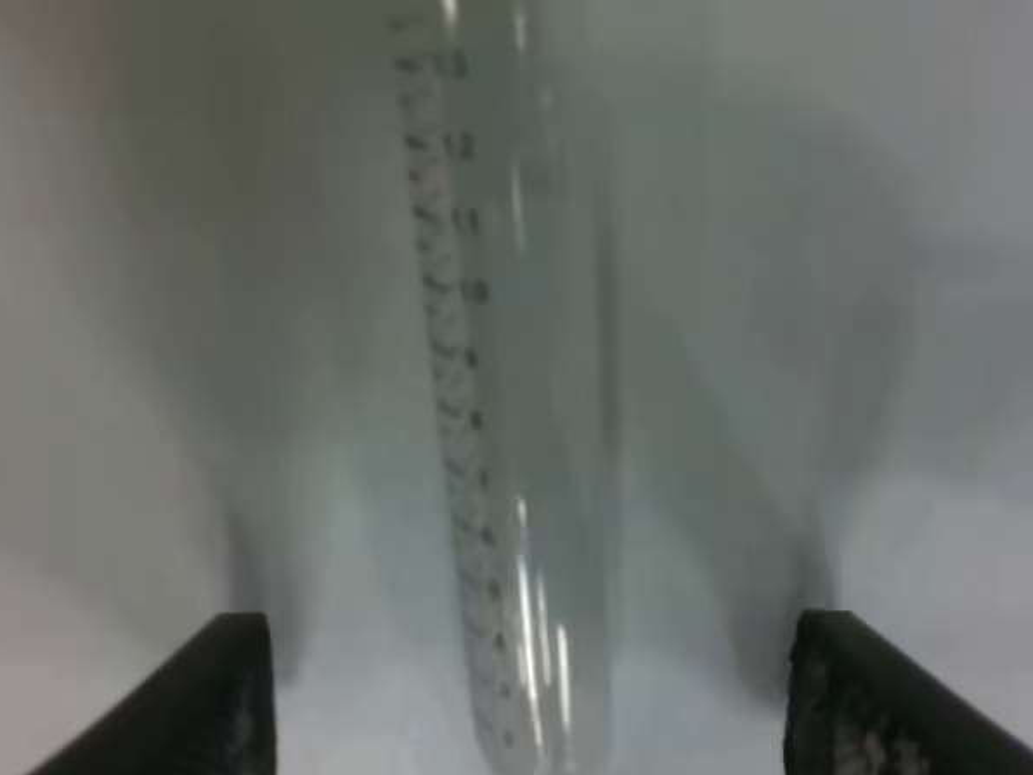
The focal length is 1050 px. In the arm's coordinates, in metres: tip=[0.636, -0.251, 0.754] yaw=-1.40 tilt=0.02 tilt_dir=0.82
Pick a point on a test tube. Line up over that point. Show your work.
Test tube: pixel (501, 436)
Spot straight below the gripper: (515, 636)
Gap right in the image ≈ -0.002 m
Gap up in the image ≈ 0.027 m
Image right, in the arm's axes = (cos(yaw), sin(yaw)) = (cos(-1.40), sin(-1.40)) = (0.170, -0.985)
Image up, in the arm's axes = (-sin(yaw), cos(yaw)) = (0.985, 0.170)
Move = gap right · image right + gap up · image up = -0.002 · (0.170, -0.985) + 0.027 · (0.985, 0.170) = (0.026, 0.007) m
New position = tip + move = (0.636, -0.251) + (0.026, 0.007) = (0.662, -0.244) m
Length of the move = √(0.026² + 0.007²) = 0.027 m
Lined up already (within 0.02 m)? 0.027 ≥ 0.02, so no
